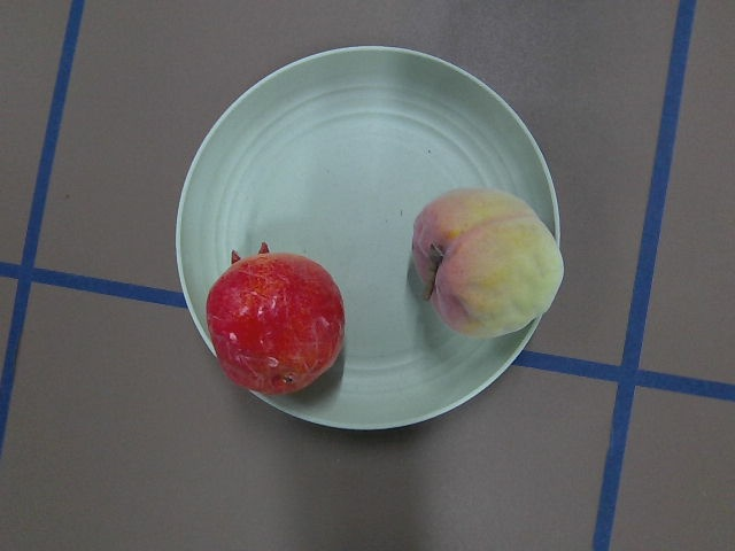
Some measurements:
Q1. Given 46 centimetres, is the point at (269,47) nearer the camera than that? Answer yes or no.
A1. Yes.

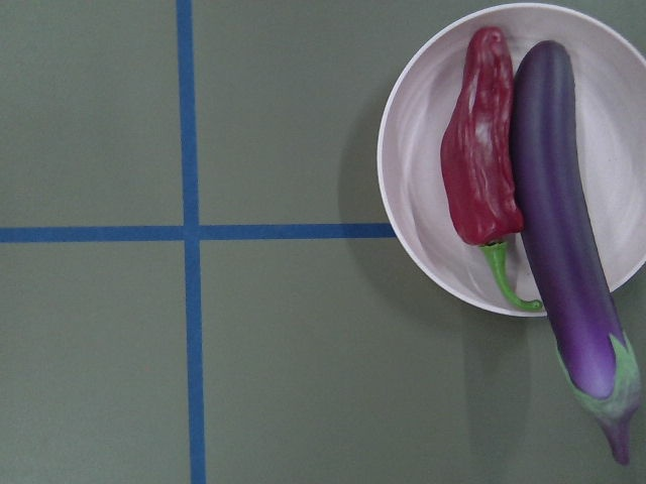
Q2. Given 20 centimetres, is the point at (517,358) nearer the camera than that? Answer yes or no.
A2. No.

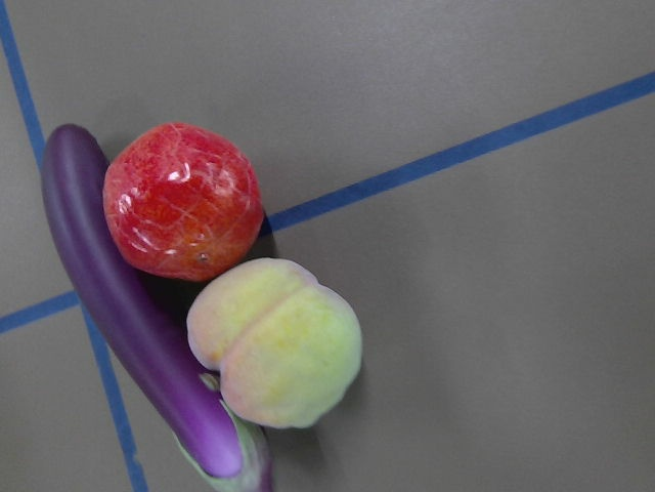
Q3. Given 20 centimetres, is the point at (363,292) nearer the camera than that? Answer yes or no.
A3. No.

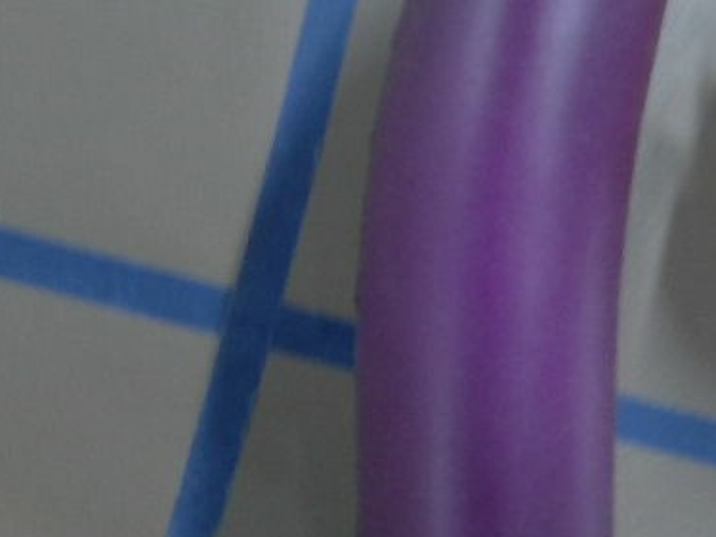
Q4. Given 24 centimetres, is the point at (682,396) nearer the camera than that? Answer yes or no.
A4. Yes.

